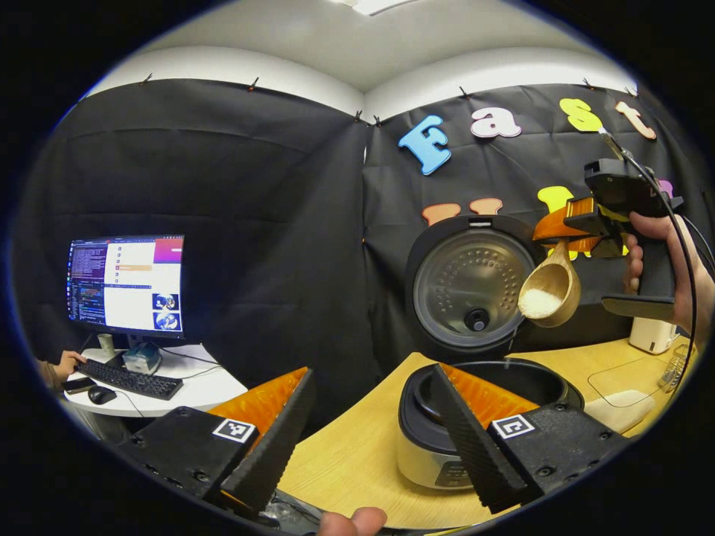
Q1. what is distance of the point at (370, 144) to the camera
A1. About 1.072 m.

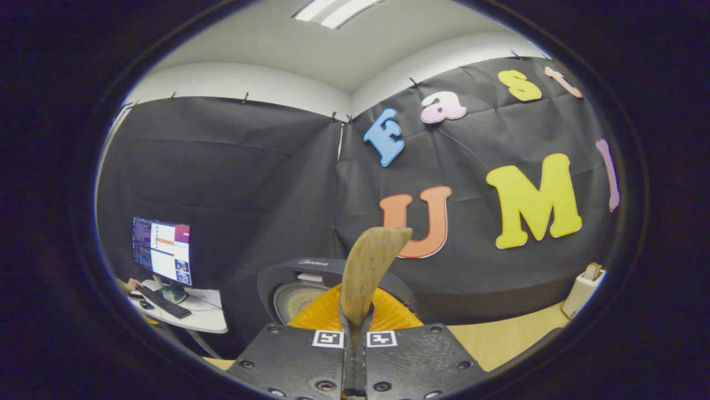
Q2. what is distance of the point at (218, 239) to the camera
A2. About 0.773 m.

